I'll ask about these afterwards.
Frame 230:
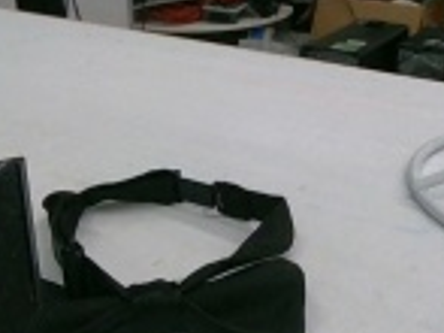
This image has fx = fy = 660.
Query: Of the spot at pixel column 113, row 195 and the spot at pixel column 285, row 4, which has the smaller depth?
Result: spot at pixel column 113, row 195
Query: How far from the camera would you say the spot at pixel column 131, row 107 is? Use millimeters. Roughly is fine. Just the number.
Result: 409
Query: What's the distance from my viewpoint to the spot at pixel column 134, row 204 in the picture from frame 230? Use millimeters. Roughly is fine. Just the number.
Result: 291
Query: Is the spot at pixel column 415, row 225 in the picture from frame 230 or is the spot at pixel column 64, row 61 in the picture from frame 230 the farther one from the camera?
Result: spot at pixel column 64, row 61 in the picture from frame 230
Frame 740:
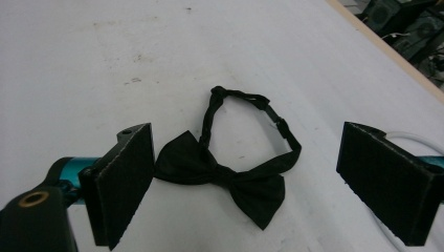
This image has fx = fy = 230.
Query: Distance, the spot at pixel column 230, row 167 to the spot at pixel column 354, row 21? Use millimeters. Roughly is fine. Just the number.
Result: 367
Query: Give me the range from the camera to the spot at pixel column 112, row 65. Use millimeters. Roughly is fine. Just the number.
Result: 229
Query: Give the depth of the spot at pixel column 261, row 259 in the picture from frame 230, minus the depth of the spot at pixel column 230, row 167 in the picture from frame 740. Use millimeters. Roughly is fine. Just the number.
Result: 41
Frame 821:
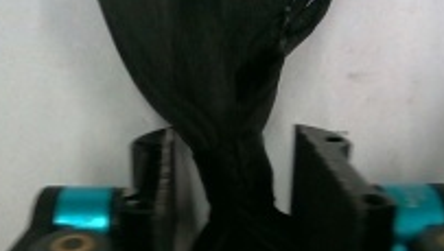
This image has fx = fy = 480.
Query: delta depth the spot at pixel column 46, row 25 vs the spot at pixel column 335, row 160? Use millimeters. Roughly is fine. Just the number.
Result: 25
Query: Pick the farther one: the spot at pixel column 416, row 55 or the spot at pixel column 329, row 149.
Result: spot at pixel column 416, row 55
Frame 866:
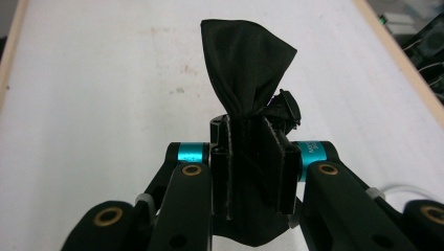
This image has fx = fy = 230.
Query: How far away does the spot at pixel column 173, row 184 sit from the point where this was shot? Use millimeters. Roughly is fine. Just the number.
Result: 61
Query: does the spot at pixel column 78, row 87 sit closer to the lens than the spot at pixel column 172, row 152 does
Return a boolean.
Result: false
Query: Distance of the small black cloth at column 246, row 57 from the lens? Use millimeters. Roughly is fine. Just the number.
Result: 96
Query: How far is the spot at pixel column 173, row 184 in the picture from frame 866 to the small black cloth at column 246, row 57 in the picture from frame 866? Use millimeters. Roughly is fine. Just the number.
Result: 61
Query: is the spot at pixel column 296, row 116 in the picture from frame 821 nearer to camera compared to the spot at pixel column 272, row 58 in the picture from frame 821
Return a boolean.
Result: false
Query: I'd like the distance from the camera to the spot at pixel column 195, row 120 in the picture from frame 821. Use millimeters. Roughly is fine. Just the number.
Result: 89
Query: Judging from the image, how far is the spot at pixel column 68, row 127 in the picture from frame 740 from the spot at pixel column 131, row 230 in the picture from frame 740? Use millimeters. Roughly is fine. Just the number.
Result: 100
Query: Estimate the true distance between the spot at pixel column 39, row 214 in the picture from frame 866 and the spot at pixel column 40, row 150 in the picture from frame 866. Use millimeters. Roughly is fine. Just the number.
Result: 54
